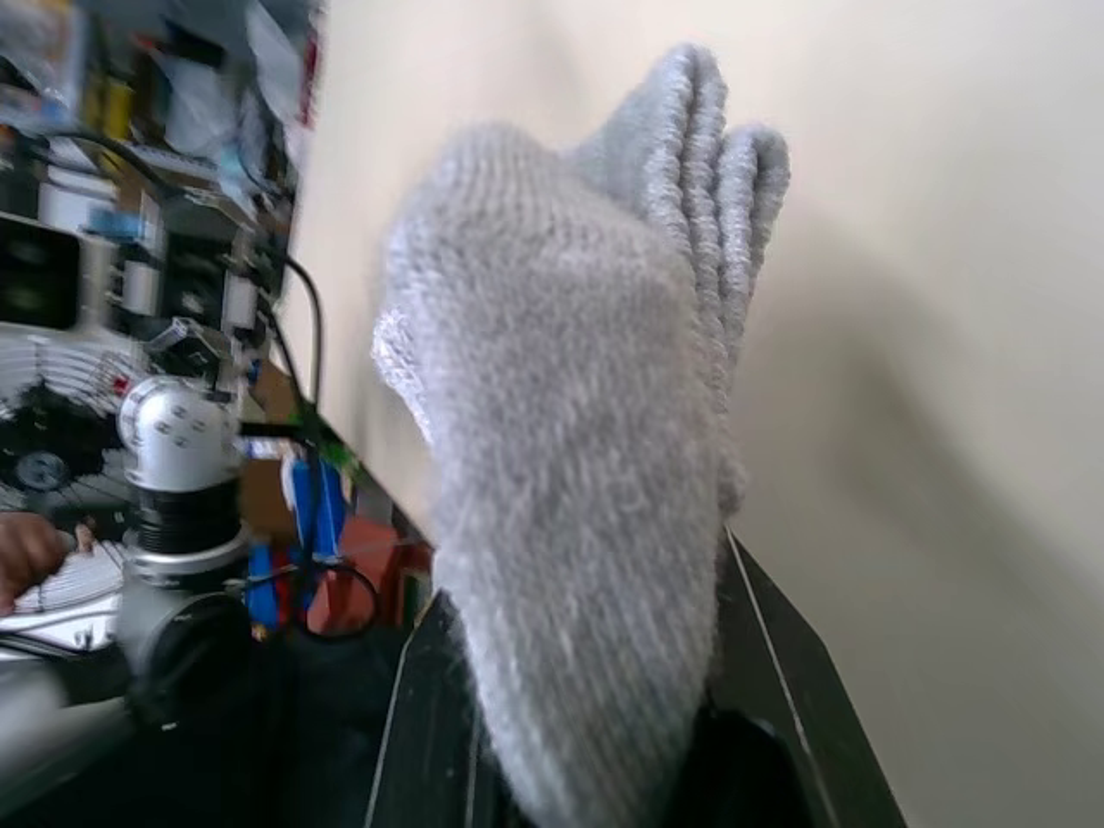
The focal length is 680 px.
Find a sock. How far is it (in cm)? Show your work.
Position in the image: (545, 302)
Edge pixels: (438, 497), (714, 453)
Apparent size = √((714 − 438)² + (497 − 453)²) = 279 px
Actual size ≈ 2.6 cm
Distance = focal length × actual size / apparent size = 680 × 2.6 / 279 = 6.3 cm
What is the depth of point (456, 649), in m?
0.062
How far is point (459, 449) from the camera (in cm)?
5.8
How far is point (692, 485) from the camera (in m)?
0.062
